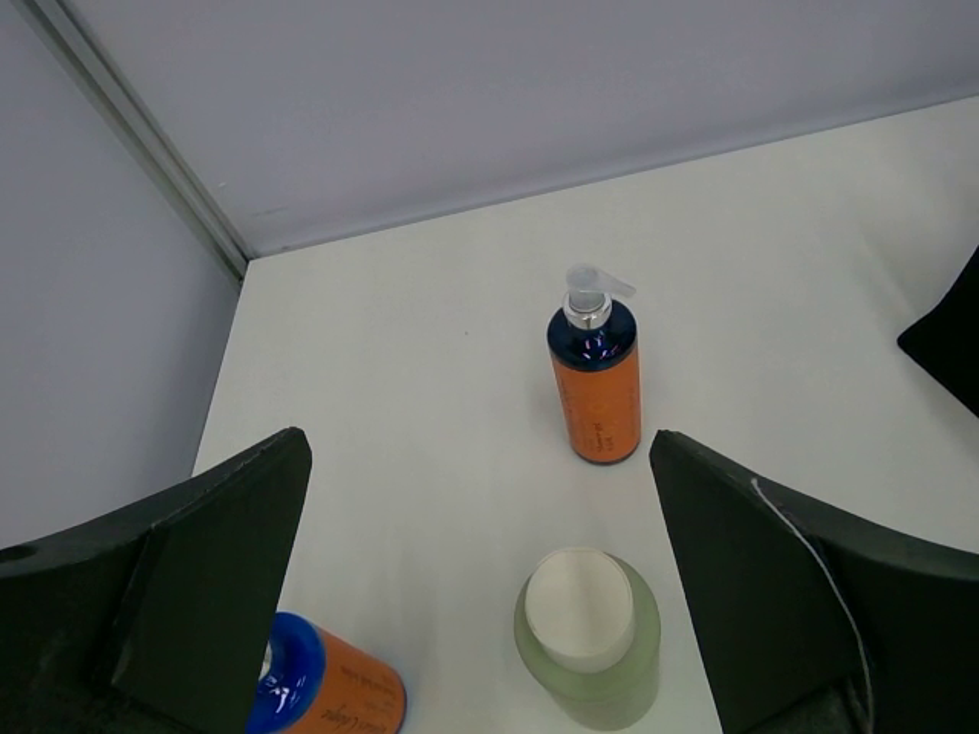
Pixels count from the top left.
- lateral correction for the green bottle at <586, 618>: right
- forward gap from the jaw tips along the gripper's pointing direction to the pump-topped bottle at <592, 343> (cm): 16.2
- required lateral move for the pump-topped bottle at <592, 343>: right
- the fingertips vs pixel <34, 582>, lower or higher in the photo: higher
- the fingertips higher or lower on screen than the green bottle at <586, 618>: higher
